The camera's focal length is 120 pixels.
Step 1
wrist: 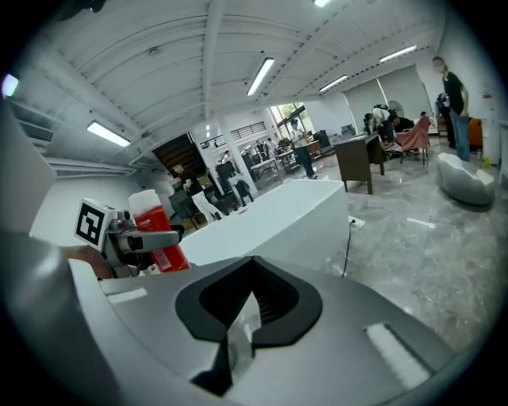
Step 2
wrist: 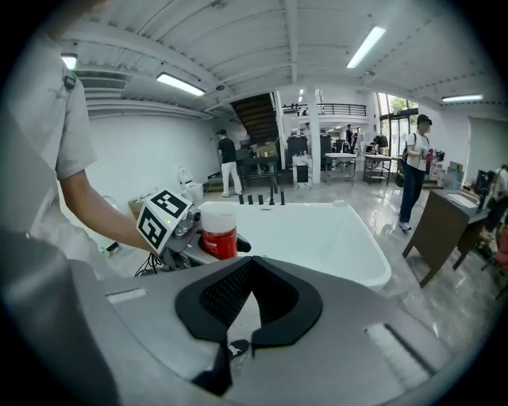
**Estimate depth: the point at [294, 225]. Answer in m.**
~1.005 metres

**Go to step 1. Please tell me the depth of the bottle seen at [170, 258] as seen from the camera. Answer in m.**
~0.185 metres

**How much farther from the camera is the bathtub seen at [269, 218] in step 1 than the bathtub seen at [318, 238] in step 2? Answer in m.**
0.337 metres

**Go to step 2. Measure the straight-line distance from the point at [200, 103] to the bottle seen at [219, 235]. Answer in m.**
~4.085 metres

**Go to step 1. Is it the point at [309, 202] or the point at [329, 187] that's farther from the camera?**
The point at [309, 202]

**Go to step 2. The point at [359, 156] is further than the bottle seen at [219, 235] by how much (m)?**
~2.730 metres

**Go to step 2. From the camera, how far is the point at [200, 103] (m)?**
~2.748 metres

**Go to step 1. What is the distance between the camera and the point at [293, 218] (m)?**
~1.351 metres

